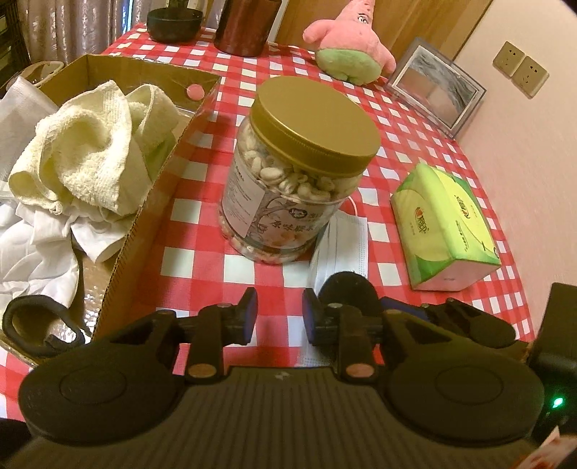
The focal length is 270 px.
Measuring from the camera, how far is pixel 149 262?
207 millimetres

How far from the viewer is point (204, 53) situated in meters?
0.432

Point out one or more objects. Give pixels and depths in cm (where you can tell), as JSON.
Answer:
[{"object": "black loop strap", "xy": [32, 325]}, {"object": "open brown cardboard box", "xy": [152, 202], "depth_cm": 18.0}, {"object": "crumpled cream terry towel", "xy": [87, 152], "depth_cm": 13.9}]

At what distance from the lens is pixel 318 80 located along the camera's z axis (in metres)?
0.489

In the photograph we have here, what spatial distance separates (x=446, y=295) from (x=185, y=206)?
32.1 cm

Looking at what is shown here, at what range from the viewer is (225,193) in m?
0.223

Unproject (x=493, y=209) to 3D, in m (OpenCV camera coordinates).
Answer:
(0.467, -0.040, 0.458)

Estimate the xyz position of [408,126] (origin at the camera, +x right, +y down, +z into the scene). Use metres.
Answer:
(0.275, -0.220, 0.508)

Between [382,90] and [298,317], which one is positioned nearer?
[298,317]

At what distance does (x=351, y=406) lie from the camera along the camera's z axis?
0.046 m

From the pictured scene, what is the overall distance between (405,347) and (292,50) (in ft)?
2.199

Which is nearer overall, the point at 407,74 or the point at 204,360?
the point at 204,360

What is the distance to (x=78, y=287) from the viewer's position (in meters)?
0.169

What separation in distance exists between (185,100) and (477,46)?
0.770 meters

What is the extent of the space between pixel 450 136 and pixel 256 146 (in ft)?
1.995

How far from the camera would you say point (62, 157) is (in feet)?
0.413

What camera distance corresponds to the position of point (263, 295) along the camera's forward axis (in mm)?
227

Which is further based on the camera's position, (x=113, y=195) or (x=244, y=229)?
(x=244, y=229)
